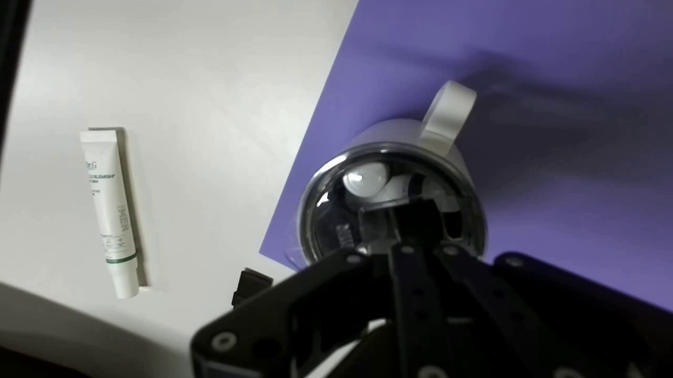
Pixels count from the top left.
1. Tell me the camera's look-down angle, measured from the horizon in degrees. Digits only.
69
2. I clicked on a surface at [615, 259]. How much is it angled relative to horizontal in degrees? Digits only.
0
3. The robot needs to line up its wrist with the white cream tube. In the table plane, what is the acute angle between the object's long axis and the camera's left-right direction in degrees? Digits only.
85
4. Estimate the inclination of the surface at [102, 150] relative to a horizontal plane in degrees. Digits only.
19
